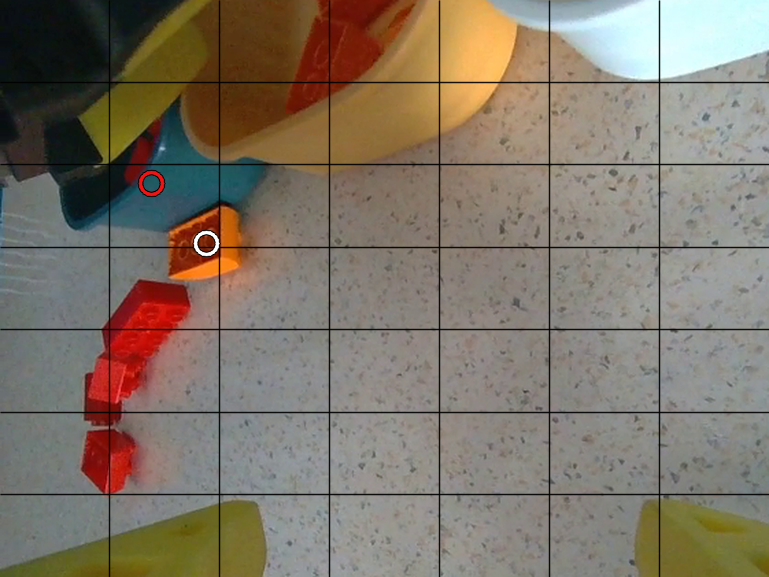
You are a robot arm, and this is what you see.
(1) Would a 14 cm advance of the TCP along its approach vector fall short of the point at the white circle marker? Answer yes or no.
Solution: Yes.
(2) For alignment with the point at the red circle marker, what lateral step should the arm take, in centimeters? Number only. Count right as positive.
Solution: -15.0
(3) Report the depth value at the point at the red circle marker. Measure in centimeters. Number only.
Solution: 27.1
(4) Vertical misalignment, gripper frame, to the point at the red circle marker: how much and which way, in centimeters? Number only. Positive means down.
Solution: -1.8
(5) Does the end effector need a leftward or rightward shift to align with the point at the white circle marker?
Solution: left
